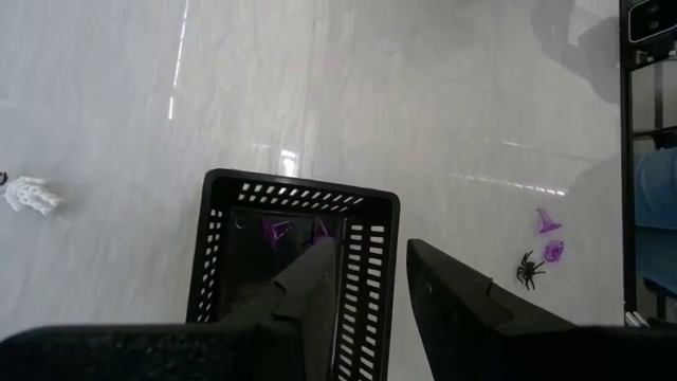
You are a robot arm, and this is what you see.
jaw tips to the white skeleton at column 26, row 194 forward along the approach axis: 72 mm.
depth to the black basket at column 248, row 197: 209 mm.
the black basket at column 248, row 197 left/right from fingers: Left by 68 mm.
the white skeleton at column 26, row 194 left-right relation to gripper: Left.
